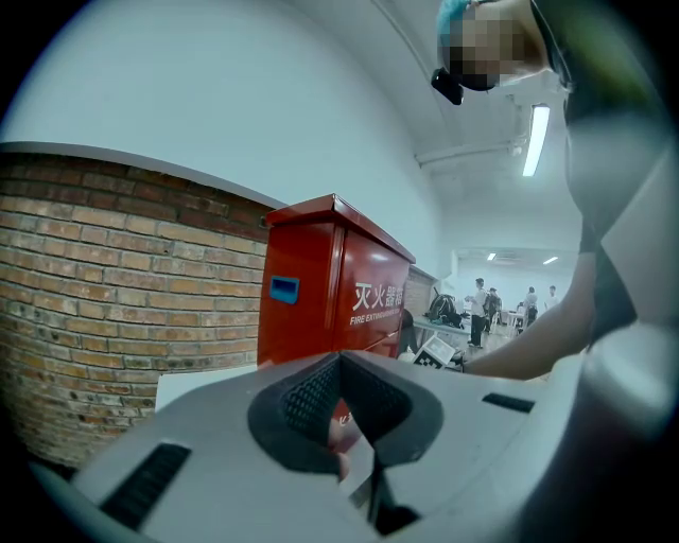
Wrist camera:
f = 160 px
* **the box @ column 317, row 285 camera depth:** 0.200 metres.
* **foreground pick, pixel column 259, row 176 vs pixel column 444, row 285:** Pixel column 259, row 176.
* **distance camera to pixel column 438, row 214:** 2.782 metres.
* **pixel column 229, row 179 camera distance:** 0.397 metres.
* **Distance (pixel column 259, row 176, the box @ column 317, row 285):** 0.498 metres.
